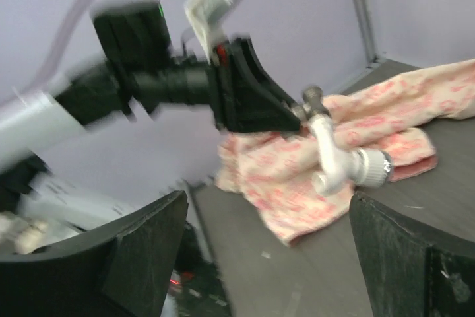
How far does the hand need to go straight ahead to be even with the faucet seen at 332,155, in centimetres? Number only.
9.7
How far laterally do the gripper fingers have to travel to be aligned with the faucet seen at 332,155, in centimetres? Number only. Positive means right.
6.1
